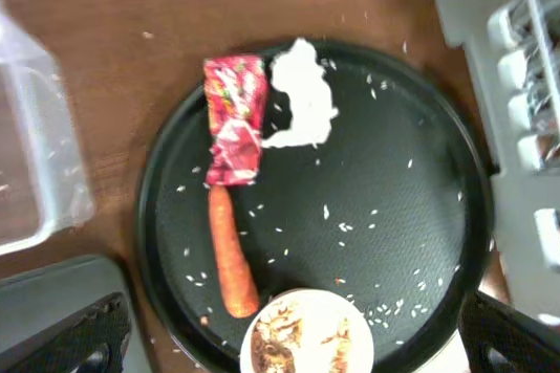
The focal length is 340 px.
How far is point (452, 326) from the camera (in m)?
0.358
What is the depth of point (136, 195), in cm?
31.9
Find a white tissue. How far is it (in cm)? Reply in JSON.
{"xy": [302, 94], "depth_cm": 32.7}
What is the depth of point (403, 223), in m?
0.367
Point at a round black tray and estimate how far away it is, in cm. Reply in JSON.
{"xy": [412, 210], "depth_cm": 36.9}
